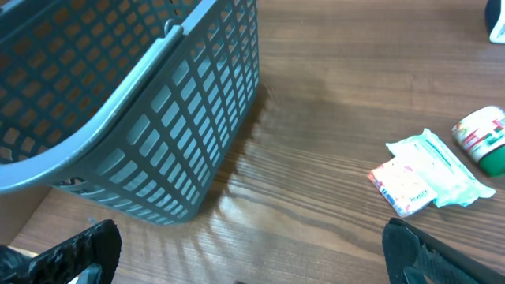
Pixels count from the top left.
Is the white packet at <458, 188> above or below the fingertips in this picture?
above
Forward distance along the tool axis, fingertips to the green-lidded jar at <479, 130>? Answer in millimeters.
261 millimeters
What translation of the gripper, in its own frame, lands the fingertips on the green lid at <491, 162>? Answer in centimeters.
right 32.9 centimeters, down 10.6 centimeters, forward 23.2 centimeters
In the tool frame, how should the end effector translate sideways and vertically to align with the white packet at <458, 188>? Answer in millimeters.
right 277 millimeters, down 134 millimeters
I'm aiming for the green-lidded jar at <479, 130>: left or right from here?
right
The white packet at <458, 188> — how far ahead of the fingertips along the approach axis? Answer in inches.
8.2 inches
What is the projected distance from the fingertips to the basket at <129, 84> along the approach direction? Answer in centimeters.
11.1 centimeters
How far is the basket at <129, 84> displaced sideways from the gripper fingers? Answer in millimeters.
left 88 millimeters
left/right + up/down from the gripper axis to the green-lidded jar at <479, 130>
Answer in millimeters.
right 321 millimeters, down 70 millimeters
